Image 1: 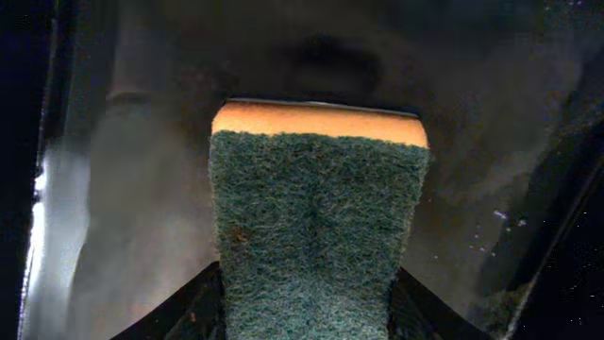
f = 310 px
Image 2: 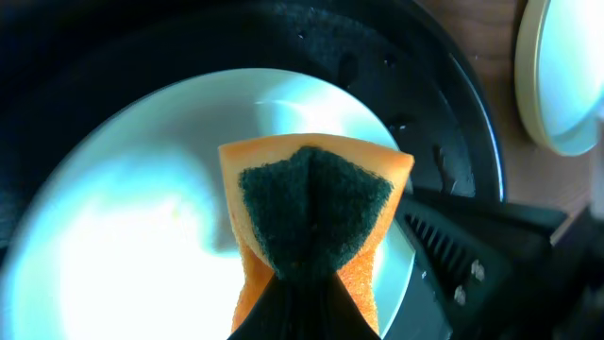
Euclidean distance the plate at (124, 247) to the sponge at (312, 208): 91 mm.
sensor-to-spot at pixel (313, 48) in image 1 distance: 93 mm.
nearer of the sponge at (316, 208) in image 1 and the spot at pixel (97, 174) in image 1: The sponge at (316, 208) in image 1.
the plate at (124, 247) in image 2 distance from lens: 127 mm.
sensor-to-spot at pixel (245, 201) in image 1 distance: 76 mm.
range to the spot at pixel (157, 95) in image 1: 98 mm.
